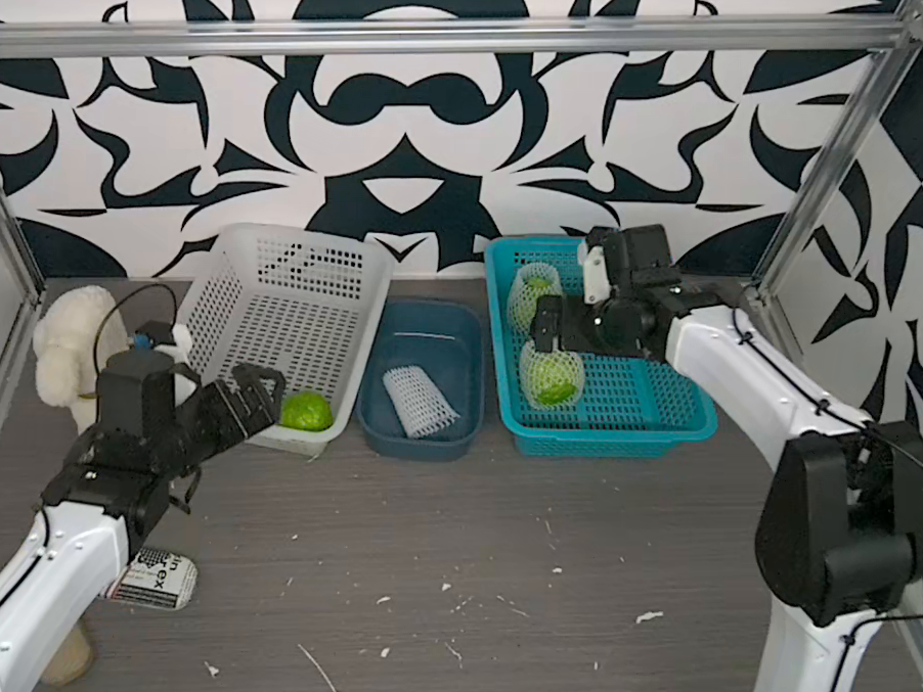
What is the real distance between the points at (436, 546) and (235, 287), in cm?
49.2
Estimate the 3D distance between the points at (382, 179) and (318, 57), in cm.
20.7
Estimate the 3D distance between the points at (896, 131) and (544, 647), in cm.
80.2
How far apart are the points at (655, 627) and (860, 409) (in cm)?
44.6
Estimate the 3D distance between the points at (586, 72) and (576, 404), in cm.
44.0
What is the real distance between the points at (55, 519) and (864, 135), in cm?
108.9
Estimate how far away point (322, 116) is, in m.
1.057
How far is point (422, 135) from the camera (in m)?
1.077
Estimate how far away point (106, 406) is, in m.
0.635
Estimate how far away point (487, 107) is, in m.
1.048
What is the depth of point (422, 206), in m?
1.168
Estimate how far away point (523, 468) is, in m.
1.022
